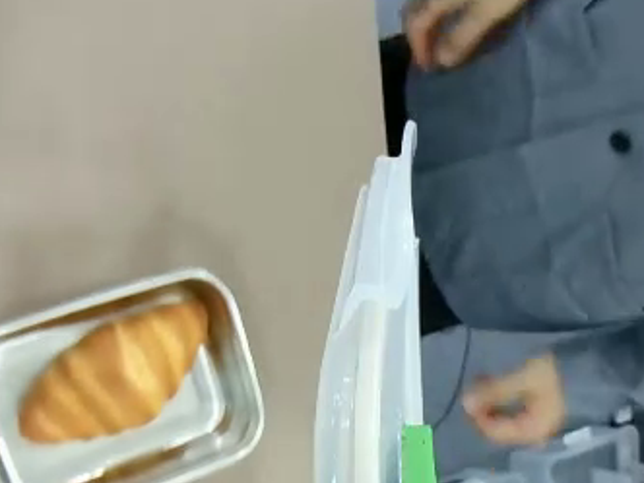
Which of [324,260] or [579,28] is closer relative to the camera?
[579,28]

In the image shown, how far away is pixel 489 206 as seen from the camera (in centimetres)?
55.1

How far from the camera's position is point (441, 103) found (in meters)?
0.588

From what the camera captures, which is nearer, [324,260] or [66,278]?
[66,278]

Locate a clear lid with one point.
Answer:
[365,371]

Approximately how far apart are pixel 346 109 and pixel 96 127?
194 mm

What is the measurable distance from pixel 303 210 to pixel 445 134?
14.4 centimetres

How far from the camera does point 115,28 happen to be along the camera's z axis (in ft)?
1.587

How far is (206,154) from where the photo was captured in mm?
503

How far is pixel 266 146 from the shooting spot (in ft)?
1.714

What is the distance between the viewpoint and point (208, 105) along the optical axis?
0.507 m

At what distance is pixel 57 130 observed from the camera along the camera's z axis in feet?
1.516

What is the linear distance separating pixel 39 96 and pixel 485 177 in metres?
0.343

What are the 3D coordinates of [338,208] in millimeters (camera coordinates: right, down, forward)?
(12, -25, 541)

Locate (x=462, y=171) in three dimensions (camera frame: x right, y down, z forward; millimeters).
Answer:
(115, -59, 571)

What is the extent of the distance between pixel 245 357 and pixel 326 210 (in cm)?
13.9

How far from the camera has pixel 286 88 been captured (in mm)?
533

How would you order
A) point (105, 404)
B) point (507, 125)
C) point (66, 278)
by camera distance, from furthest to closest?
point (507, 125) > point (66, 278) > point (105, 404)
